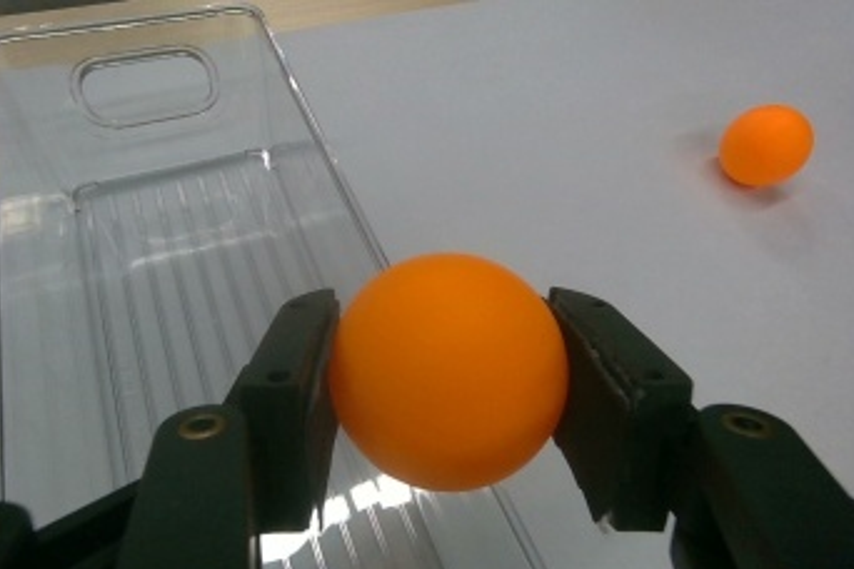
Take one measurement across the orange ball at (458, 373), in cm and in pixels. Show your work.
True span ~ 3.3 cm
Opposite edges: (330, 373), (565, 373)
Apparent span = 565 - 330 = 235 px
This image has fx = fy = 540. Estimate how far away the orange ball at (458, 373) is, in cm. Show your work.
Depth = focal length * true span / apparent span = 540 * 3.3 / 235 = 7.6 cm
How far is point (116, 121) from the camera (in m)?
0.234
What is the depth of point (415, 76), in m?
0.320
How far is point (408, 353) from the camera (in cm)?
7.2
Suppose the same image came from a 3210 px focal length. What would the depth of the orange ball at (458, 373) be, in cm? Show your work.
Depth = focal length * true span / apparent span = 3210 * 3.3 / 235 = 45.1 cm
